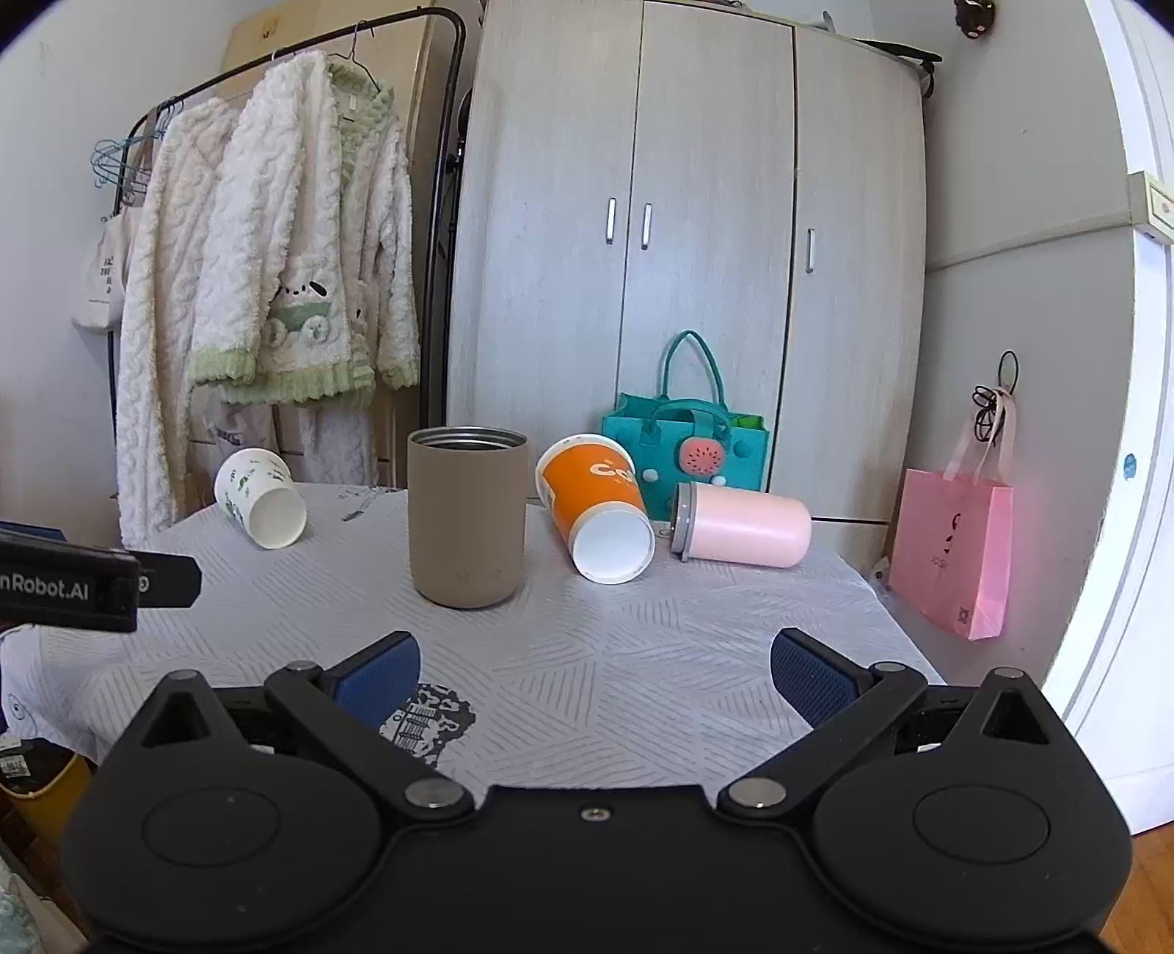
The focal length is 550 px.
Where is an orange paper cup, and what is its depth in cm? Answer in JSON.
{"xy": [585, 478], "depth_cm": 41.4}
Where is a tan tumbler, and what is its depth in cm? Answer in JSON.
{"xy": [467, 475], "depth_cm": 30.2}
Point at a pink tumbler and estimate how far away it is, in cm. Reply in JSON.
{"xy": [731, 525], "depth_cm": 42.2}
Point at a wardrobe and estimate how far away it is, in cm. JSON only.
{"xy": [670, 166], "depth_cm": 96.7}
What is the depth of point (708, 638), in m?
0.325
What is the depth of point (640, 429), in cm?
93.1
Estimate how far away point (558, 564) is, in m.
0.408
